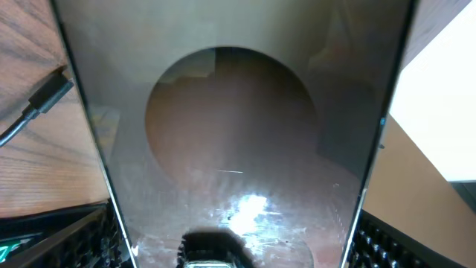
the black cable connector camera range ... 134 millimetres
